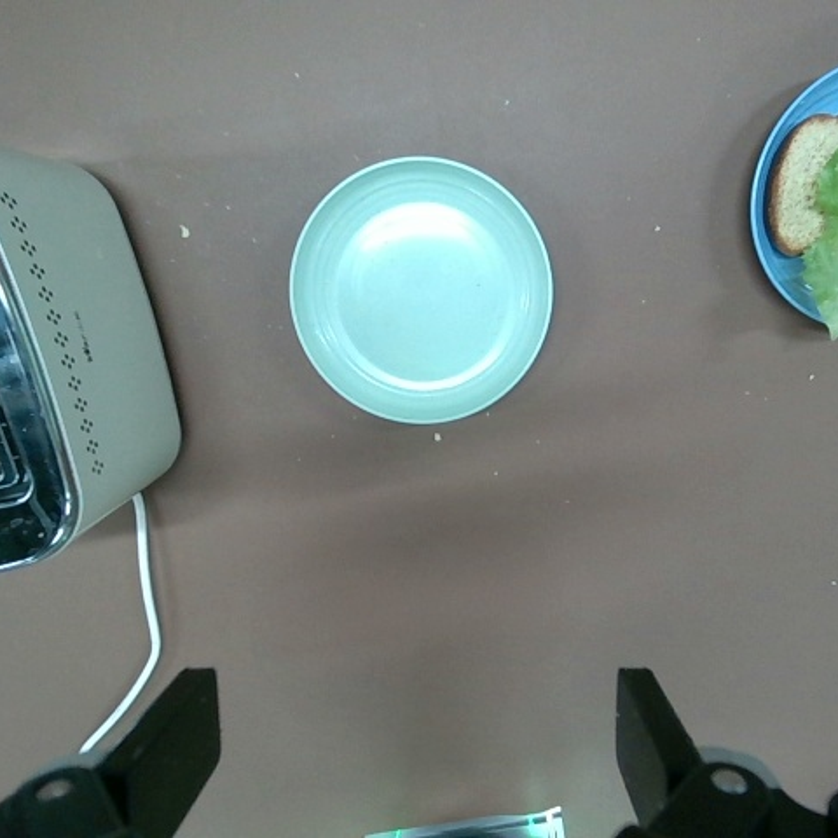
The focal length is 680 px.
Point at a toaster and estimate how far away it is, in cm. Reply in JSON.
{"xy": [41, 409], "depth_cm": 37.0}
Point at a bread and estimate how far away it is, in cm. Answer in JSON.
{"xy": [819, 135], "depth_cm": 49.1}
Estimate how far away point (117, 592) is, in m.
0.591
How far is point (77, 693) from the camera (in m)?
0.615
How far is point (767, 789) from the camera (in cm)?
10.2
